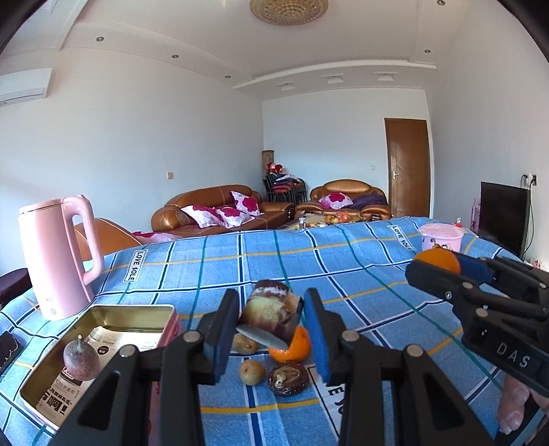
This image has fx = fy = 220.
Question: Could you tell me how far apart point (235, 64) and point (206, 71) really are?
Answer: That's roughly 0.49 meters.

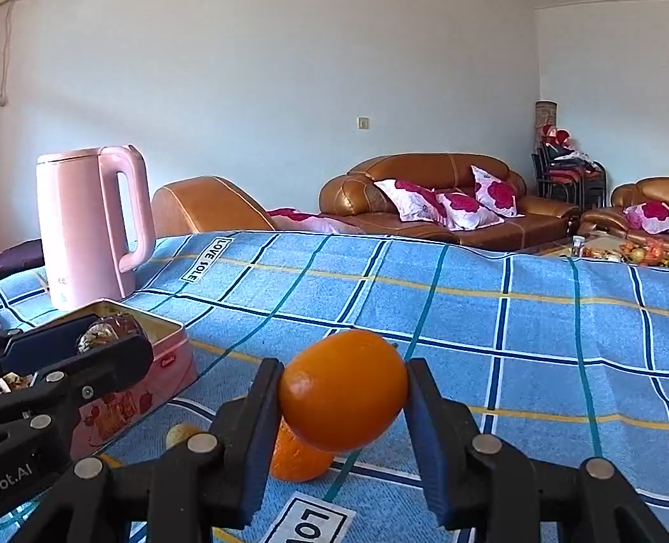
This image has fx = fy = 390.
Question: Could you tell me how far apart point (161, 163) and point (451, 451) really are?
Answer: That's roughly 2.47 meters.

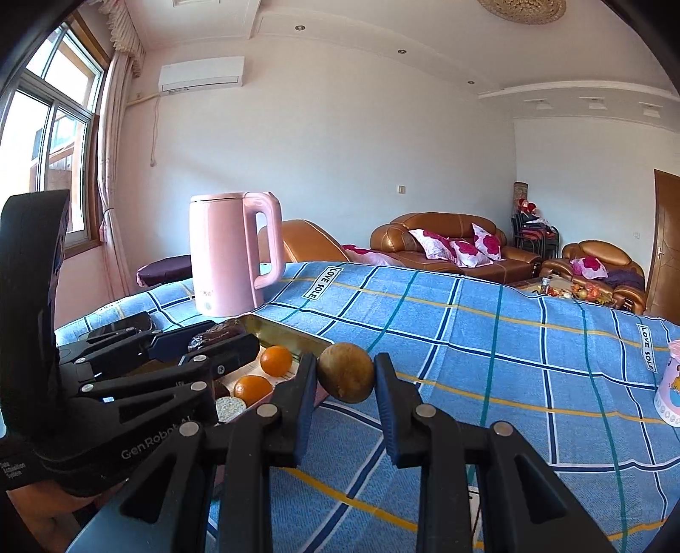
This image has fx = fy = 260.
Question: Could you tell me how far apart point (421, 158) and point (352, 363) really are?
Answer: That's roughly 3.16 meters.

